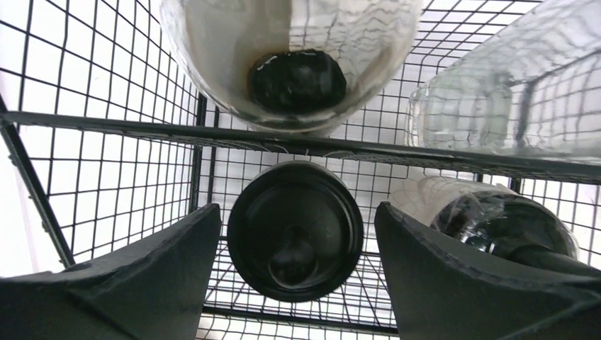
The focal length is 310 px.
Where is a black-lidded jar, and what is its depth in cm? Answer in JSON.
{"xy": [295, 223], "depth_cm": 13.1}
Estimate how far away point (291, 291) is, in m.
0.138
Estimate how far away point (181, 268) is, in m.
0.099
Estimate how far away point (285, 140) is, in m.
0.082
